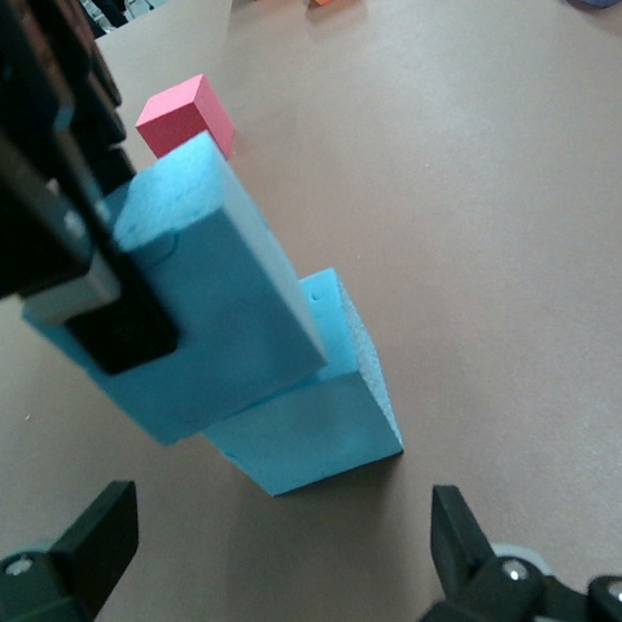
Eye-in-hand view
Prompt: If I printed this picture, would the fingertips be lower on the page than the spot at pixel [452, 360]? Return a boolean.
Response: true

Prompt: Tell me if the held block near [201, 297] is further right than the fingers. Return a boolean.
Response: false

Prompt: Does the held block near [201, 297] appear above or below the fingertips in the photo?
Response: above

